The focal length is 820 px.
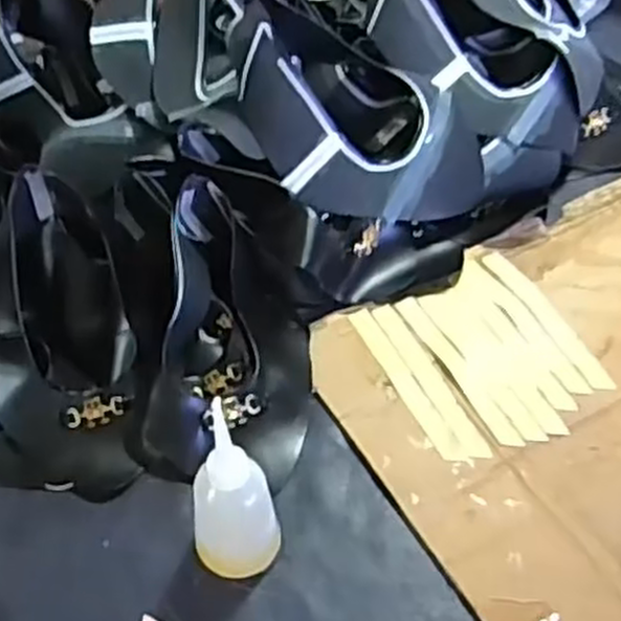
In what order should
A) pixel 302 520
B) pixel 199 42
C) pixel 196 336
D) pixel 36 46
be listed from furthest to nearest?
pixel 36 46
pixel 199 42
pixel 196 336
pixel 302 520

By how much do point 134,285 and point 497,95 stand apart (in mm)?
422

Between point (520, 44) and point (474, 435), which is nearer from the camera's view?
point (474, 435)

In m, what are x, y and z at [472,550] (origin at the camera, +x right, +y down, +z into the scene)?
(0.125, 0.186, 0.641)

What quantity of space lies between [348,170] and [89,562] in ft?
1.45

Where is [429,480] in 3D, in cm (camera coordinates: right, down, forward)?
(9.8, 14.1, 68.5)

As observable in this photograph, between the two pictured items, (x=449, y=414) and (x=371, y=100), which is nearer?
(x=449, y=414)

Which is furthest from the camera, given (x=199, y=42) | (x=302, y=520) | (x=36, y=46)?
(x=36, y=46)

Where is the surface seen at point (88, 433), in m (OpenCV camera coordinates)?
(-0.196, 0.108, 0.703)

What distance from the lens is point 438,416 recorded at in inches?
28.43

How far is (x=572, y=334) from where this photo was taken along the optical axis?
783 millimetres

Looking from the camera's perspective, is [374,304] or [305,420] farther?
[374,304]

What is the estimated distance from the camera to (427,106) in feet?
2.77

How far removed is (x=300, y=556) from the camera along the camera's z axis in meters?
0.64

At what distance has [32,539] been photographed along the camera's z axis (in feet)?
2.16

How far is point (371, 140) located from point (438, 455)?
0.37 metres

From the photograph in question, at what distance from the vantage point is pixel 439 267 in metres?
0.84

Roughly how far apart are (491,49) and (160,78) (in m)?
0.38

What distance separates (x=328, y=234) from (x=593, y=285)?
0.853 feet

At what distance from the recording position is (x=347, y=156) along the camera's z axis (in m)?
0.81

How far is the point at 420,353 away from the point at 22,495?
379 mm

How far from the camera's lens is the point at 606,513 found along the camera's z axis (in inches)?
25.87

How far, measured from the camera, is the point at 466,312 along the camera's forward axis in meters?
0.80
